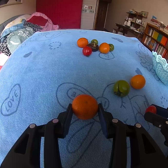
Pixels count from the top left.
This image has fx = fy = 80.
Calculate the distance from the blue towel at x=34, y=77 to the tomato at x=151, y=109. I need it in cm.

25.5 cm

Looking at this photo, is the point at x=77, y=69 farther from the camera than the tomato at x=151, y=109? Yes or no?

yes

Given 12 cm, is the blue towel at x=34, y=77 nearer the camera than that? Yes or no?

no

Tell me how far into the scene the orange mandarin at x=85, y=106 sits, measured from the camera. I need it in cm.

10.4 cm

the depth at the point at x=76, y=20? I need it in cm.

224.3 cm

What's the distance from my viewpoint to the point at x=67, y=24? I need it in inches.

90.4 in

